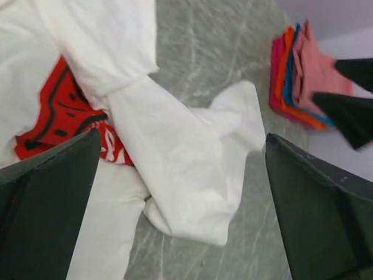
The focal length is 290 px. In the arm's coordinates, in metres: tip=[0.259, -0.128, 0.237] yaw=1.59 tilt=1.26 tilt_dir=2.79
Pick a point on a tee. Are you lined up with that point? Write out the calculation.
Tee: at (180, 146)
Spot straight below the gripper: (28, 149)
Gap right in the image: about 0.199 m
Gap up in the image: about 0.014 m
Image right, in the arm's axes = (cos(yaw), sin(yaw)) = (cos(1.59), sin(1.59)) = (-0.019, 1.000)
Image up, in the arm's axes = (-sin(yaw), cos(yaw)) = (-1.000, -0.019)
Move = gap right * image right + gap up * image up = 0.199 * (-0.019, 1.000) + 0.014 * (-1.000, -0.019) = (-0.018, 0.199) m
New position = tip + move = (0.259, -0.128) + (-0.018, 0.199) = (0.241, 0.071) m
Length of the move = sqrt((-0.018)^2 + 0.199^2) = 0.200 m
Lined up (within 0.02 m)? 0.200 >= 0.02, so no
